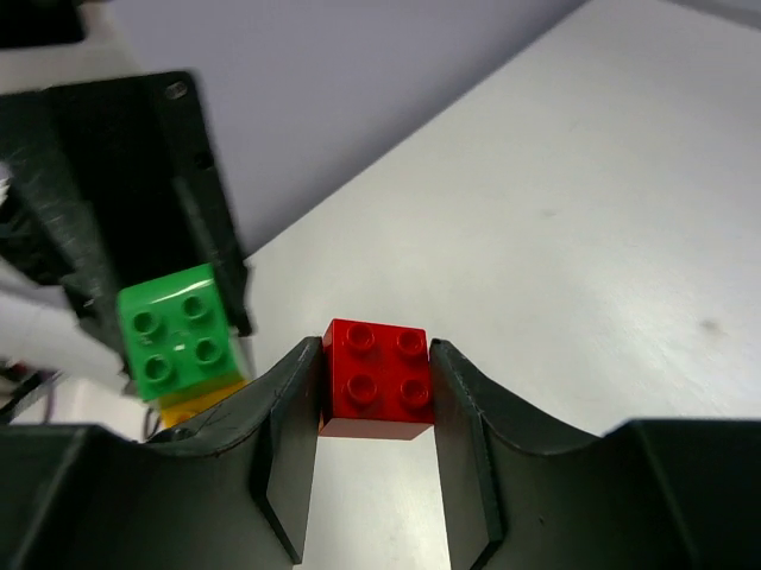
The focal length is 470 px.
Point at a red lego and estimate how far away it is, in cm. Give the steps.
Pixel: (378, 386)
Endpoints: (377, 437), (380, 324)
Size in the image = sqrt((380 - 377)**2 + (437 - 324)**2) = 113 px
Actual size ~ 3.3 cm
Depth = focal length * actual size / size in the image = 470 * 3.3 / 113 = 13.7 cm
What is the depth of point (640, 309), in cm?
39.9
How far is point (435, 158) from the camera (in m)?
0.653
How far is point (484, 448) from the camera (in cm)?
7.3
